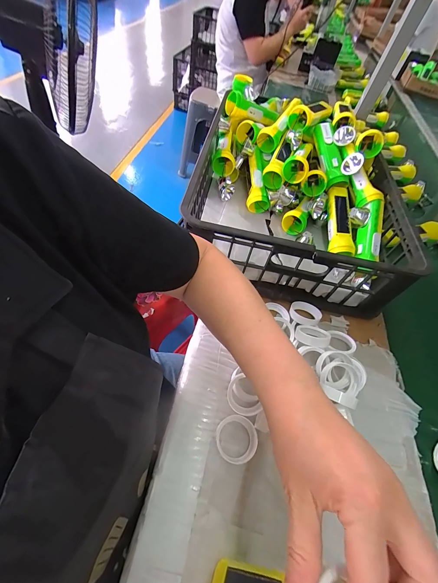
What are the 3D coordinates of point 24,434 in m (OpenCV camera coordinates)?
(-0.111, 0.082, 0.151)

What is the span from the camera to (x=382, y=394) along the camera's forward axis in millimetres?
397

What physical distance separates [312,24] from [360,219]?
0.615m

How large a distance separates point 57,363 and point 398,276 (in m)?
0.424

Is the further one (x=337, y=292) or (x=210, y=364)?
(x=337, y=292)

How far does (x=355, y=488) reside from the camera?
15.0 centimetres

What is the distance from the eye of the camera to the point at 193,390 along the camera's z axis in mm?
366

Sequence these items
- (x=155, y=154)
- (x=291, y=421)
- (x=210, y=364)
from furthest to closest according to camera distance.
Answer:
(x=155, y=154), (x=210, y=364), (x=291, y=421)

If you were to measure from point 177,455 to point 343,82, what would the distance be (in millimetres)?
1118

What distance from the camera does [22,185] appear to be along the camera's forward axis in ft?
0.506

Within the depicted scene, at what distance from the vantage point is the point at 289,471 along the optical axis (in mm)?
178

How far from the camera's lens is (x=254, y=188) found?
22.05 inches

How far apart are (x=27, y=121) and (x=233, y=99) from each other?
0.480 m

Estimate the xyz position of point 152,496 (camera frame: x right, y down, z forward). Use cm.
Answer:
(-7.4, 22.8, 29.3)

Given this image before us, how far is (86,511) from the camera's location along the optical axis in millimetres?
182

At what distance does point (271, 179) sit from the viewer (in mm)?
553

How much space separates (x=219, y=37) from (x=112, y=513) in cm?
119.8

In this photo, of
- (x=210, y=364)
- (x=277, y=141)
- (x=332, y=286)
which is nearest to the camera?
(x=210, y=364)

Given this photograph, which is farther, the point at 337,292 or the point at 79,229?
the point at 337,292

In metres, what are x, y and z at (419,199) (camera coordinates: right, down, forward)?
(0.500, -0.231, 0.657)

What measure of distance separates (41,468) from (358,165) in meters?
0.605

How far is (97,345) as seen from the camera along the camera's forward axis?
197 millimetres

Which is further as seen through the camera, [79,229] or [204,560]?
[204,560]
